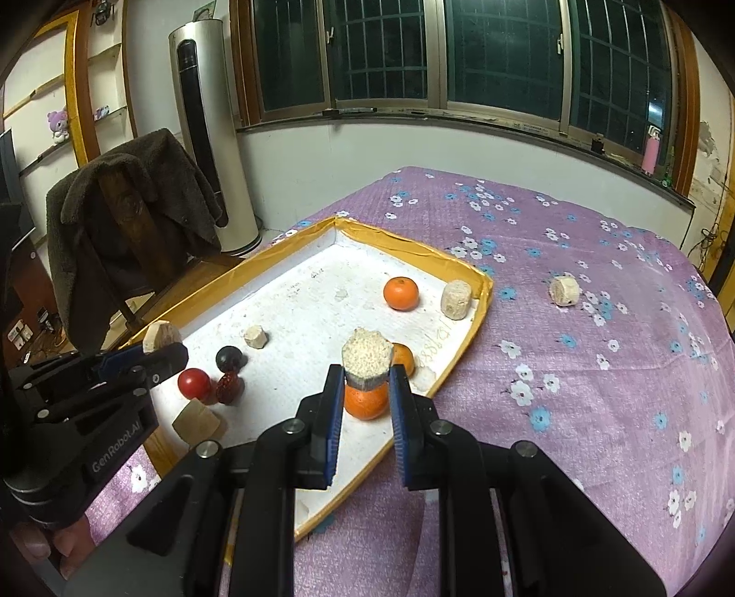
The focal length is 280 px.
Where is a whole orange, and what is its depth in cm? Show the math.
Position in the image: (399, 291)
Opposite edges: (383, 293), (419, 293)
Span in the image = 419 − 383 = 36 px
Actual span ≈ 3.4 cm
Distance = focal length × actual span ÷ span in the image = 280 × 3.4 ÷ 36 = 26.4 cm
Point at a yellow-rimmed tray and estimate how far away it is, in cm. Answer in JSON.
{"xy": [315, 287], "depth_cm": 30.8}
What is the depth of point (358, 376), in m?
0.12
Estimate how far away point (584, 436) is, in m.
0.16
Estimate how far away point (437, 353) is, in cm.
23.9
